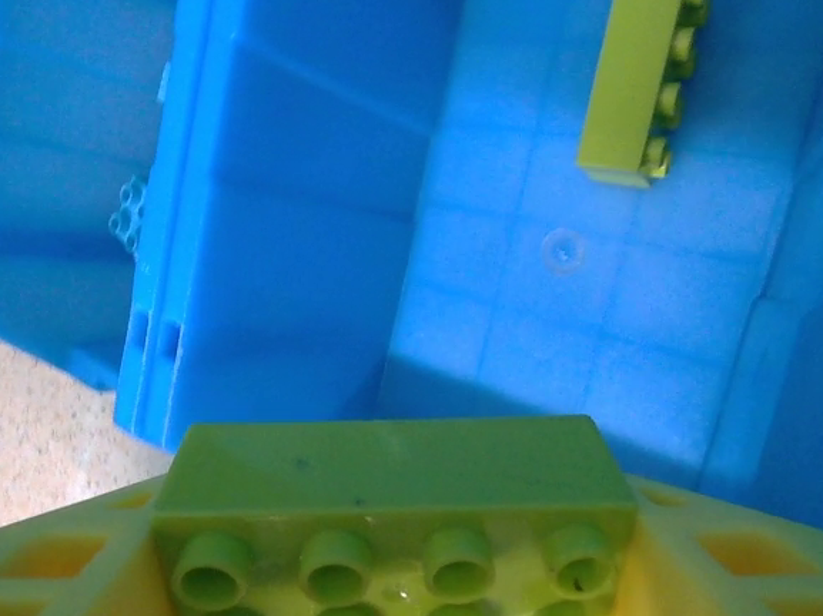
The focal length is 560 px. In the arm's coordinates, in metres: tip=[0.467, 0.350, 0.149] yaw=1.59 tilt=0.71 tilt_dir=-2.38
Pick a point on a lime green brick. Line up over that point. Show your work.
Lime green brick: pixel (392, 494)
Going straight down, the gripper lands at: (395, 501)
Gap right in the image ≈ 0.010 m
Gap up in the image ≈ 0.008 m
Image right, in the arm's axes = (cos(yaw), sin(yaw)) = (cos(1.59), sin(1.59)) = (-0.019, 1.000)
Image up, in the arm's axes = (-sin(yaw), cos(yaw)) = (-1.000, -0.019)
Move = gap right * image right + gap up * image up = 0.010 * (-0.019, 1.000) + 0.008 * (-1.000, -0.019) = (-0.008, 0.010) m
Goal = tip + move = (0.467, 0.350) + (-0.008, 0.010) = (0.459, 0.360) m
Length of the move = sqrt((-0.008)^2 + 0.010^2) = 0.013 m
Lined up before the move (within 0.02 m)? 0.013 < 0.02, so yes
